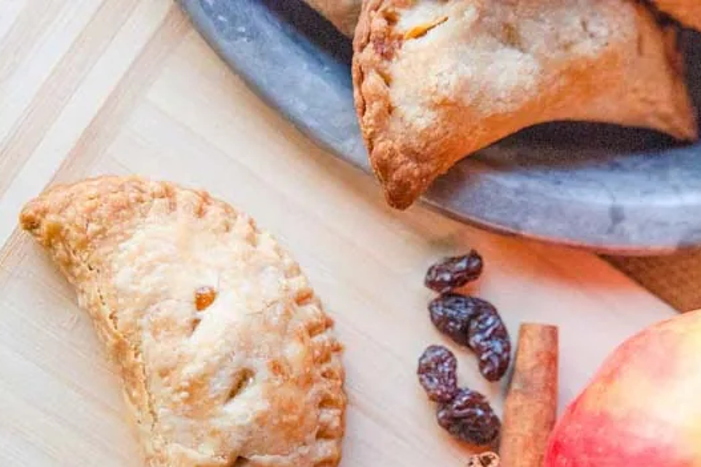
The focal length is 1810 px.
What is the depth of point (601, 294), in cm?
46.7
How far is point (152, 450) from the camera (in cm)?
44.0
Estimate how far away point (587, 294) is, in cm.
46.7
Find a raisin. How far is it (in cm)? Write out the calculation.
Location: (490, 343)
Endpoints: (484, 310), (496, 379)
Span in the image = √((496 - 484)² + (379 - 310)²) = 70 px
True span ≈ 1.8 cm
Distance = focal length · true span / span in the image = 1810 · 1.8 / 70 = 46.5 cm
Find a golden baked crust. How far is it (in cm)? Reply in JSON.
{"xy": [208, 365], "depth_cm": 43.5}
